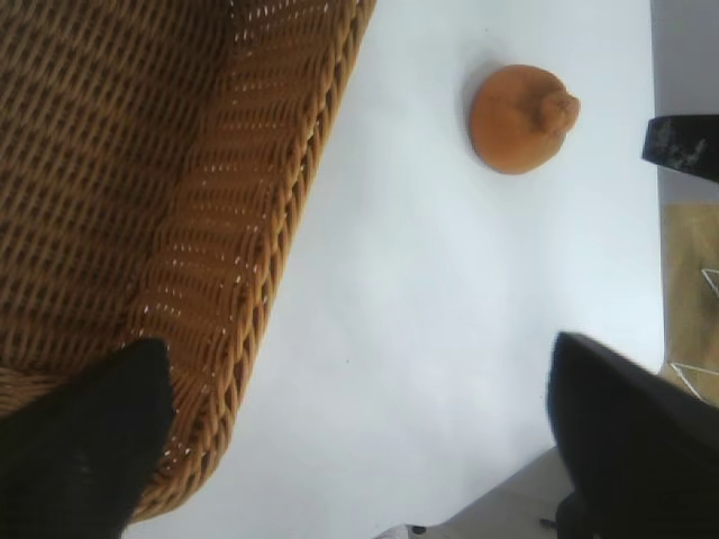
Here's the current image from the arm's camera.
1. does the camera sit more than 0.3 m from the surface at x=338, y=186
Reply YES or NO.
YES
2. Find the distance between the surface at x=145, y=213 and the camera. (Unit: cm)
29.8 cm
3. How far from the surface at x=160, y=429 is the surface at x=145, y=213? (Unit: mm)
209 mm
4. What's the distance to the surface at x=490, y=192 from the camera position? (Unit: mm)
487 mm
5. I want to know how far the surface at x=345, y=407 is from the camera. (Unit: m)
0.406 m
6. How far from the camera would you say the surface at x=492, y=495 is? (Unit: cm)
51.1 cm
